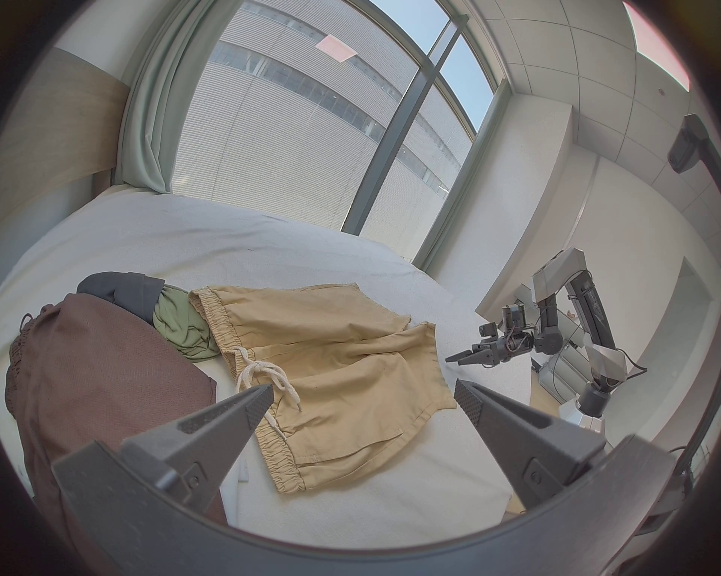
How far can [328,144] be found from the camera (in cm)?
113.2

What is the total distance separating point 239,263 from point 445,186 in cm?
216.2

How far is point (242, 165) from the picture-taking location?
2.970ft

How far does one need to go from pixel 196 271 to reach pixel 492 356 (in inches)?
26.31

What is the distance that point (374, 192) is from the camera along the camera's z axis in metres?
1.41

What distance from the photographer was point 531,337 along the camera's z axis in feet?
1.13

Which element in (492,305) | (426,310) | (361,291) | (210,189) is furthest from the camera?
(492,305)

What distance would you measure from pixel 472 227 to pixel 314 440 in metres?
2.23

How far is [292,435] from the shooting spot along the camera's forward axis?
186 mm

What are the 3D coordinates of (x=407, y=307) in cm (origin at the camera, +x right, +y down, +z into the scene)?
(17.2, 7.1, 69.4)

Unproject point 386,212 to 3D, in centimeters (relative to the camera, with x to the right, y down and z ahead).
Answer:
(23.3, -67.5, 165.3)

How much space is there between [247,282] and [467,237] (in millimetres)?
2103

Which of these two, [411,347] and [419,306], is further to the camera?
[419,306]

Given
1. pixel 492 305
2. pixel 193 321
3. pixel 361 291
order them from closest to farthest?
pixel 193 321, pixel 361 291, pixel 492 305

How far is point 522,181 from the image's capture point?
1.44 metres

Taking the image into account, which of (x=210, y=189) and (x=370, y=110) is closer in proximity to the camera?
(x=210, y=189)

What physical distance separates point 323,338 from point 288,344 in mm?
58

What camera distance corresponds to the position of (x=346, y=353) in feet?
1.12

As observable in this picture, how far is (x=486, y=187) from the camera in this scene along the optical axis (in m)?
1.70

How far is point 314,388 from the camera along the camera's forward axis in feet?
0.82

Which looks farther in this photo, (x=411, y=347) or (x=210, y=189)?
(x=210, y=189)

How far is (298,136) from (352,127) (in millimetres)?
405

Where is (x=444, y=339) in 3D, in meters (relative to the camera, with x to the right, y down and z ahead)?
(0.274, 0.167, 0.590)
